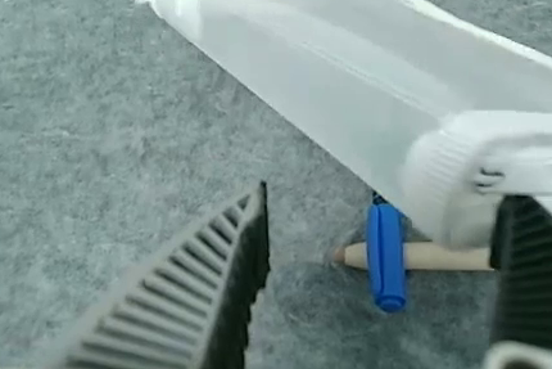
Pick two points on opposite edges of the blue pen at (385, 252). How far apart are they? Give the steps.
Physical size ≈ 1.3 cm
Endpoints: (368, 254), (402, 252)
Size in pixels = √((402 − 368)² + (254 − 252)²) = 34 px
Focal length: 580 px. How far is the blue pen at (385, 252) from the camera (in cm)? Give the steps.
Distance = focal length × physical size / size in pixels = 580 × 1.3 / 34 = 22.2 cm
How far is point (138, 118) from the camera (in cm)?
27.4
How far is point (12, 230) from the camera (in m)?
0.248
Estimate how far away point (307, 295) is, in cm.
21.1
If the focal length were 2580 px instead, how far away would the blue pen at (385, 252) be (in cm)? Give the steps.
Distance = focal length × physical size / size in pixels = 2580 × 1.3 / 34 = 98.6 cm
